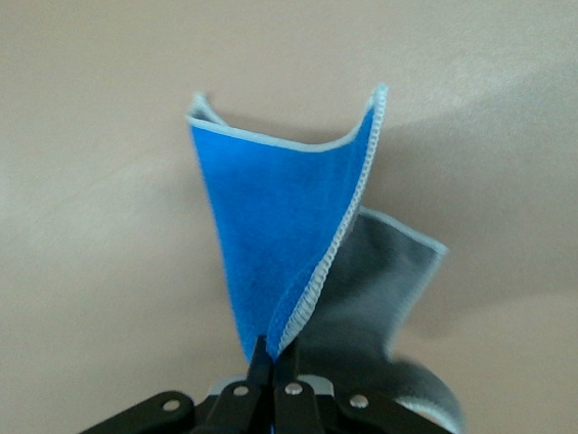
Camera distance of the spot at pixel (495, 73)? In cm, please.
That's 24.9 cm.

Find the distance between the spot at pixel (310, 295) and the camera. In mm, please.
The depth is 143 mm.

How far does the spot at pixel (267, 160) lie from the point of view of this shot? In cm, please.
It's roughly 28.2 cm from the lens.

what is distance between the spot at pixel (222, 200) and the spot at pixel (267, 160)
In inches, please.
They're about 1.7 in apart.

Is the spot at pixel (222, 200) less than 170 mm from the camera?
No.

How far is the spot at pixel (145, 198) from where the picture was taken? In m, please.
It's roughly 0.327 m from the lens.

